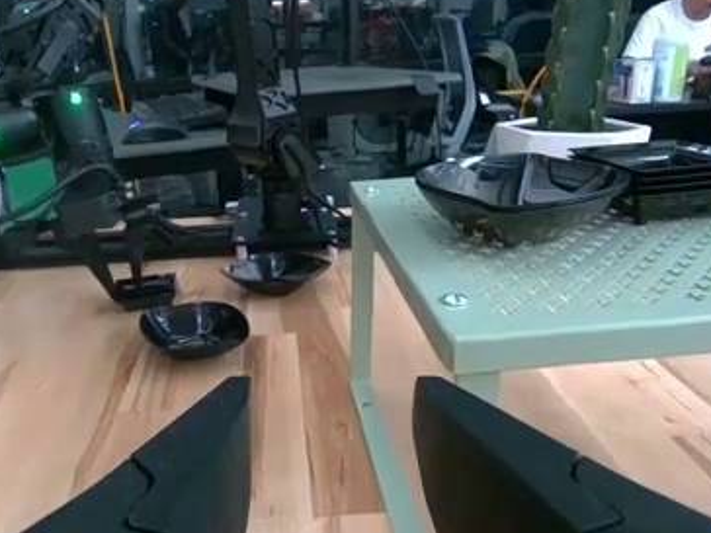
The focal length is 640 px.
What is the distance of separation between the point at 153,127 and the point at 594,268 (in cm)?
108.1

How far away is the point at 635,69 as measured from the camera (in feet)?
9.495

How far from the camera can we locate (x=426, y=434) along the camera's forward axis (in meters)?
0.099

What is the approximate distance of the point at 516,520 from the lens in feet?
0.235

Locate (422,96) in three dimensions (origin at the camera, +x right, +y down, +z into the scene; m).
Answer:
(0.136, -0.357, 1.394)

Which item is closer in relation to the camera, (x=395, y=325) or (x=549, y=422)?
(x=549, y=422)

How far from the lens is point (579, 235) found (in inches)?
11.34

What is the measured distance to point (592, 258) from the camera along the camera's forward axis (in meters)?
0.259

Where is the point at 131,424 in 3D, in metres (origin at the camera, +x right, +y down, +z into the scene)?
(-0.151, 0.107, 0.412)

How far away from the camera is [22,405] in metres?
0.435

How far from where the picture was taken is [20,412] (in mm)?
423

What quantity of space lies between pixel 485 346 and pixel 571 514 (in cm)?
13.4

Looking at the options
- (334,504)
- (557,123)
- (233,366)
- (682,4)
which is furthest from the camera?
(682,4)

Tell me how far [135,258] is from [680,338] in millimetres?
504

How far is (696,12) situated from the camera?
9.159 feet

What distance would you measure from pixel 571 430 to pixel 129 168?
0.896 m

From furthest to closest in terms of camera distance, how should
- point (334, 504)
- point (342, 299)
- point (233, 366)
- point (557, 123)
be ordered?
point (557, 123), point (342, 299), point (233, 366), point (334, 504)

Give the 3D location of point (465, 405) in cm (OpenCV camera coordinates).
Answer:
(1.6, 2.0, 9.4)

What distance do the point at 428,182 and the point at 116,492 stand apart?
0.236m

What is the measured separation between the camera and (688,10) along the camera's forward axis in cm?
279.4

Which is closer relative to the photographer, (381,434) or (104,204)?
(381,434)

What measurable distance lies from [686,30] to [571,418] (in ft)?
9.441

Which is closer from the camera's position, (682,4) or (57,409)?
(57,409)
